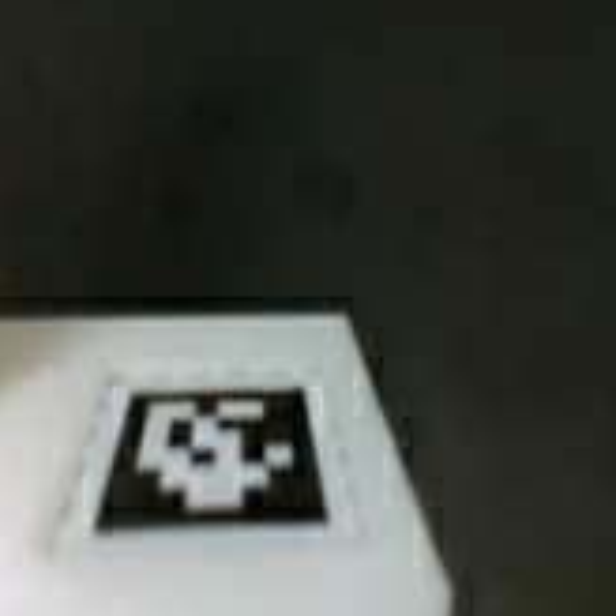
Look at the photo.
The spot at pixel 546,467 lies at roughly 154 mm from the camera.
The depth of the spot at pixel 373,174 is 136 mm.
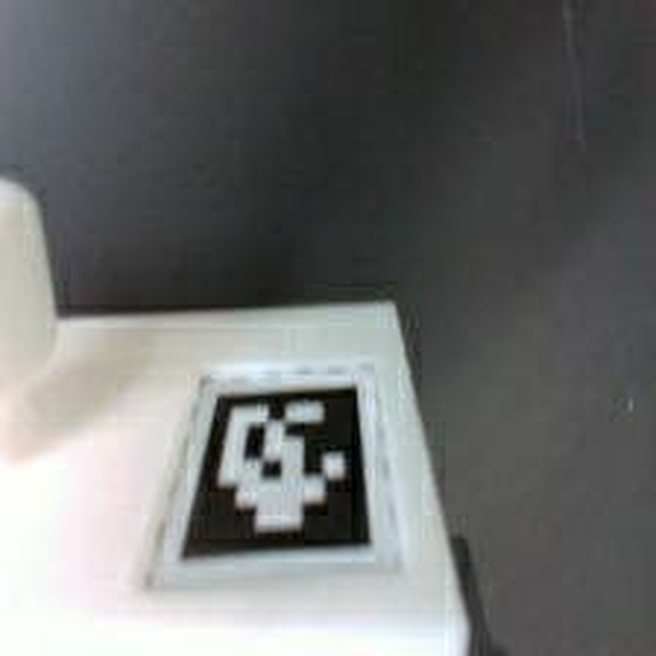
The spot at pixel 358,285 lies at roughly 124 mm from the camera.
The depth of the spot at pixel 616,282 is 128 mm.
